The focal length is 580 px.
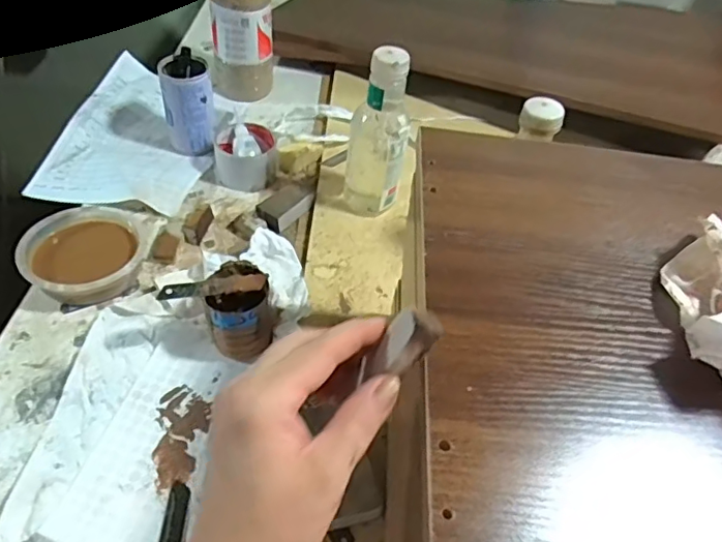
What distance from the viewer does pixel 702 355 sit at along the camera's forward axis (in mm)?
300

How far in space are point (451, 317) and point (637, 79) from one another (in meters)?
0.84

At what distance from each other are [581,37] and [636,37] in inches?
3.61

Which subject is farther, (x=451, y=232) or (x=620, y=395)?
(x=451, y=232)

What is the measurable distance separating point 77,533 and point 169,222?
0.36m

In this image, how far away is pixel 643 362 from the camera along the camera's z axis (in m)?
0.32

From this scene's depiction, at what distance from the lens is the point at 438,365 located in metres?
0.30

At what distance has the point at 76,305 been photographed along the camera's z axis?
2.026 feet

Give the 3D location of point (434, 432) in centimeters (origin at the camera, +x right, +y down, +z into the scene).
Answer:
(3.5, 7.6, 27.2)

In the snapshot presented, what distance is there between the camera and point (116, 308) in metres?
0.61

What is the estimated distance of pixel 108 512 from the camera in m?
0.47

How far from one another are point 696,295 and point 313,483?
0.847ft

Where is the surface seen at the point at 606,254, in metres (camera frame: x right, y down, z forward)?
(0.158, -0.010, 0.375)

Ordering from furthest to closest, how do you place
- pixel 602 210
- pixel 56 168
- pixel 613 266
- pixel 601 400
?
pixel 56 168, pixel 602 210, pixel 613 266, pixel 601 400

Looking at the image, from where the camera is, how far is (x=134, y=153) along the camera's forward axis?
802mm

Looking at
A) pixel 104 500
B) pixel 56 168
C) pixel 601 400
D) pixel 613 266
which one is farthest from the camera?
pixel 56 168

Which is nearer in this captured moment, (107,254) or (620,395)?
(620,395)

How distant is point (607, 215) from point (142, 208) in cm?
54.8

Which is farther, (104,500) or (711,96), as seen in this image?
(711,96)

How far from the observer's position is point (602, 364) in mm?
311

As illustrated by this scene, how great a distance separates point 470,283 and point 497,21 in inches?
37.32

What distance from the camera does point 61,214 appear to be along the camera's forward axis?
2.185 feet

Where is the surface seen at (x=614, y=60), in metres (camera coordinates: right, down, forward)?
(0.441, -0.365, 1.008)
